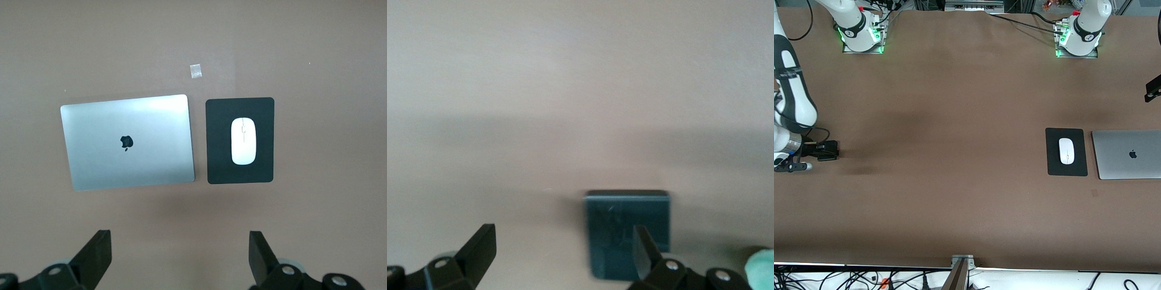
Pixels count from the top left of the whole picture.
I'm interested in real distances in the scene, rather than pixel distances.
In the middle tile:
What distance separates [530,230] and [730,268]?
7.57 inches

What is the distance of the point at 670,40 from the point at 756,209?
0.520 feet

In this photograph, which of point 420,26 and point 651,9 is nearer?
point 651,9

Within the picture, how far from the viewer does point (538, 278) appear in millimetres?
251

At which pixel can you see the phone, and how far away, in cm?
(619,232), 21.8 cm

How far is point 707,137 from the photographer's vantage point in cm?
19.2

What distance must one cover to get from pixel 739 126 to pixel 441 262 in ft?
0.72

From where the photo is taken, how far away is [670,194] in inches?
8.17

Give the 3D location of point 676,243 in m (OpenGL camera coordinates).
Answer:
(0.088, -0.091, -0.216)

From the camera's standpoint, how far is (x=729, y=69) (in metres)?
0.18

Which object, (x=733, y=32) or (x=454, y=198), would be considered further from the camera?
(x=454, y=198)

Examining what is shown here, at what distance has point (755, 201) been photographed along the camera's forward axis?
0.642 feet

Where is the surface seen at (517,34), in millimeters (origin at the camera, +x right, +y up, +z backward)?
(-56, 97, -202)

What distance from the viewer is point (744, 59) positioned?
0.577ft

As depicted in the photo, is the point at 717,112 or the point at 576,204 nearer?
the point at 717,112

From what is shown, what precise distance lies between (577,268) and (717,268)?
6.68 inches

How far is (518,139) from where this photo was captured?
221mm

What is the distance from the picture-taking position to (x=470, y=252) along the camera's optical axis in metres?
0.12
